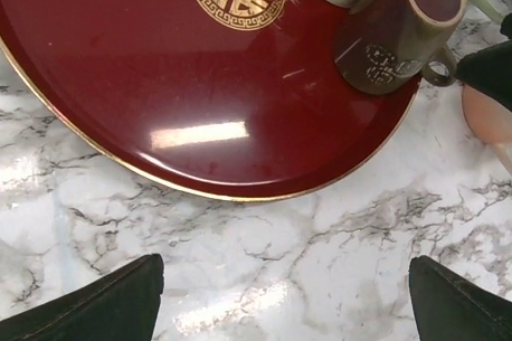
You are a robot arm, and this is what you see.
To set a cup down right next to the cream mug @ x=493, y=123, which side of the image should it go on, right or left? Answer: right
Holding the gripper still, which way must the cream mug be shifted, right or left as the camera sees it, to end up at the gripper? Answer: left
Would a gripper starting at the right edge of the image have more or less risk of hitting the red tray @ x=178, y=50 than one at the left edge? Answer: less
With pixel columns counted from the left edge, is the red tray @ x=178, y=50's column minus the centre column negative or positive? Answer: negative
